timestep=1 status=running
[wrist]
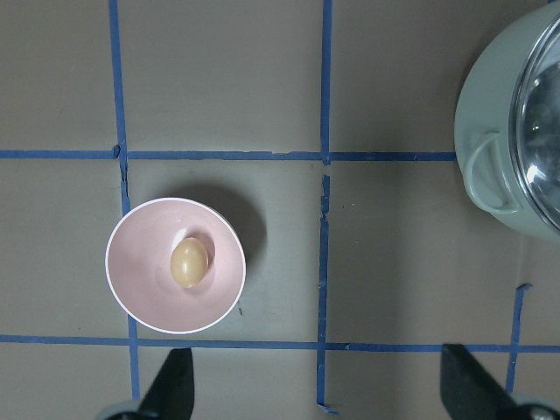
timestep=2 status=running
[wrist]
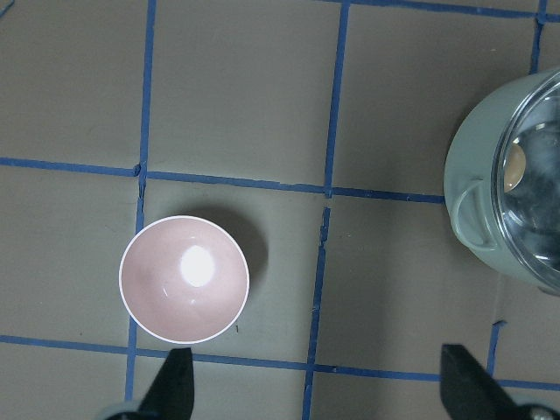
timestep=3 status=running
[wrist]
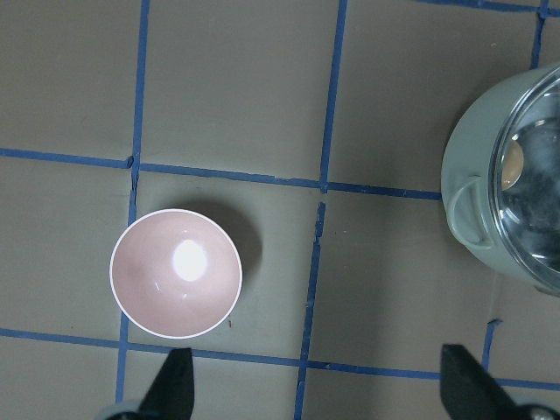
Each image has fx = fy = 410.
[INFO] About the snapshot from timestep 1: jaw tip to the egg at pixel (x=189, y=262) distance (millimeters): 320
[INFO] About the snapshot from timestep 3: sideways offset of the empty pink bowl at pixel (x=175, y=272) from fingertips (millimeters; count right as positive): -152
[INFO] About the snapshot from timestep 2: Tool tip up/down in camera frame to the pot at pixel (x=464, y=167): up
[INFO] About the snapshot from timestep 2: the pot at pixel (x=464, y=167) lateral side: right
